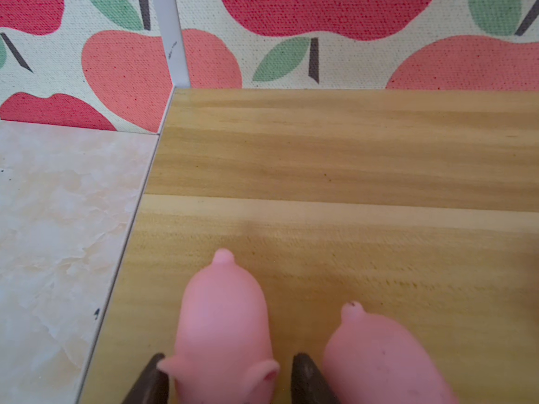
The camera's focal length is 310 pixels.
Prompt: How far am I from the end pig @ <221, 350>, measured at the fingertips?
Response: ~0.6 in

